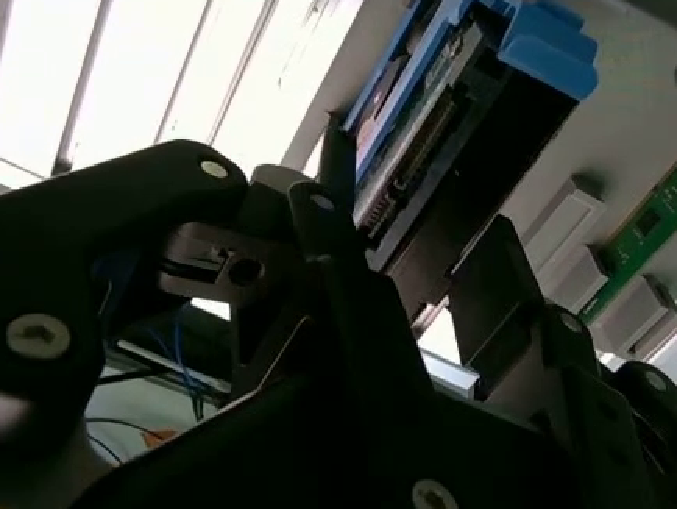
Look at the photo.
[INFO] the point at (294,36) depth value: 26 cm
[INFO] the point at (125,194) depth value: 9 cm
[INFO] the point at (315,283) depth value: 10 cm
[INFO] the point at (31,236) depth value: 8 cm
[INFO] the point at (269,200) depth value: 12 cm
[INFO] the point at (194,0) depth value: 25 cm
